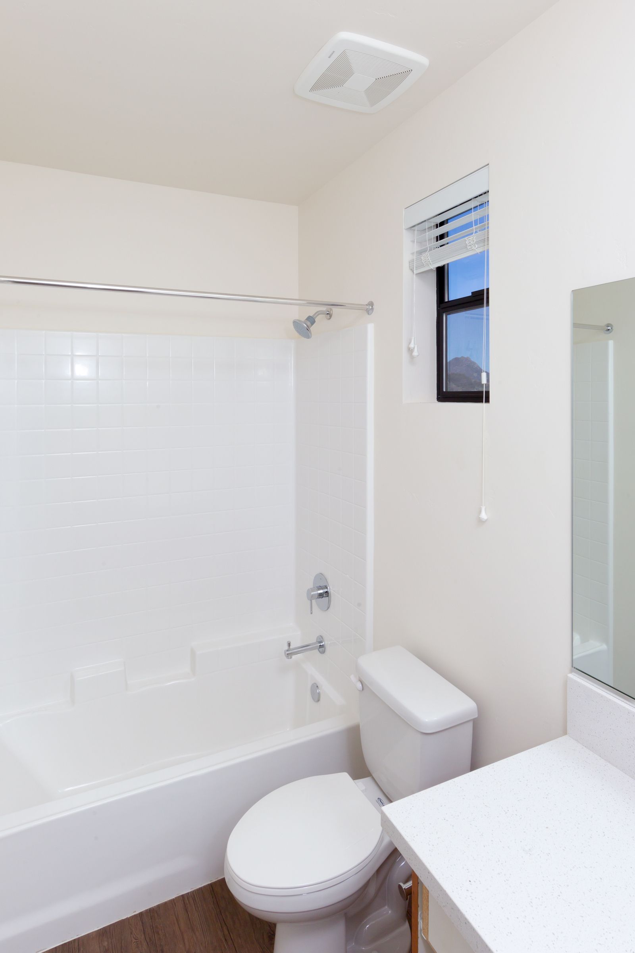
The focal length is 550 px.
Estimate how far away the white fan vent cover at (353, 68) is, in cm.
150.7
